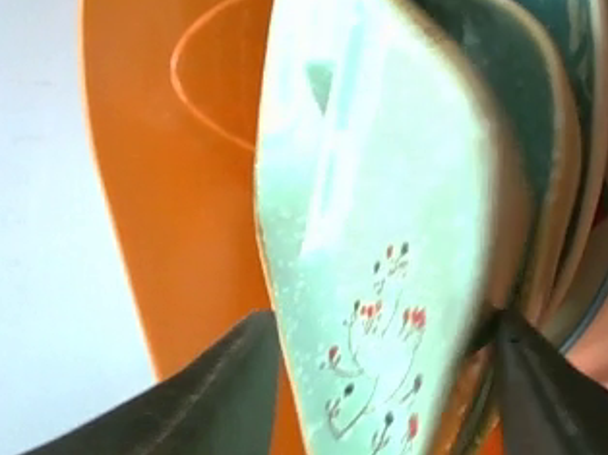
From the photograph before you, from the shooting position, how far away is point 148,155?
35.6 cm

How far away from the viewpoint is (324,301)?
0.19m

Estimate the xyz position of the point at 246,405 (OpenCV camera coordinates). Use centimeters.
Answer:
(-0.9, 2.8, 12.3)

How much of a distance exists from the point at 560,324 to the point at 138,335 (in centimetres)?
57.7

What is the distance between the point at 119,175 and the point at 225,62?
7.4cm

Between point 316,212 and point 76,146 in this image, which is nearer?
point 316,212

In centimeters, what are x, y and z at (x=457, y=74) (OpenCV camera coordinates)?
(3.0, -2.9, 14.4)

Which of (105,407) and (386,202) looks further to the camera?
(105,407)

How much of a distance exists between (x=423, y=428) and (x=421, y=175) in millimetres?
51

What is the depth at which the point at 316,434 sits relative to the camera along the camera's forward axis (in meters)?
0.18

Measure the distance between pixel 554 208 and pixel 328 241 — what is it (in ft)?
0.19

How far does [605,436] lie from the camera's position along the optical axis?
0.08m

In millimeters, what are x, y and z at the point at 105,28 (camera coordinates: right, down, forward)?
(-85, -87, 346)

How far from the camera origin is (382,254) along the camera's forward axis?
0.17 meters

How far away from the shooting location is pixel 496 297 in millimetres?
142

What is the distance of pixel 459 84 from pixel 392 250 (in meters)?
0.04

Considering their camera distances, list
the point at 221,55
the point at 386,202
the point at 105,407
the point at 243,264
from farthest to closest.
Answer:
the point at 105,407 → the point at 221,55 → the point at 243,264 → the point at 386,202

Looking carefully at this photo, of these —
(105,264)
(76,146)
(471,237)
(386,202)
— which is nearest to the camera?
(471,237)

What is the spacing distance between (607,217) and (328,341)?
0.08m

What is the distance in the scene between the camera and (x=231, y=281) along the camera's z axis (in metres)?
0.34

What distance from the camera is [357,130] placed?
17.8 cm

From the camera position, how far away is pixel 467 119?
0.14 metres

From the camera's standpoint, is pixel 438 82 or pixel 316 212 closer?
pixel 438 82
